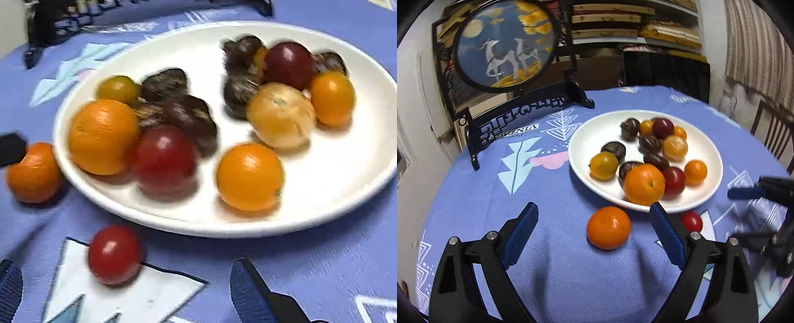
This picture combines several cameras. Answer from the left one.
the spot at pixel (99, 31) vs the loose red tomato near (115, 255) farther: spot at pixel (99, 31)
farther item, the spot at pixel (71, 111) vs the spot at pixel (42, 41): spot at pixel (42, 41)
the spot at pixel (374, 150) depth (from camera) (metres): 0.186
farther one between the spot at pixel (150, 69) and the spot at pixel (59, 202): spot at pixel (150, 69)
the spot at pixel (107, 240) z-depth (metres): 0.150
distance between the spot at pixel (150, 69) and the loose red tomato near (115, 255) (metres): 0.207
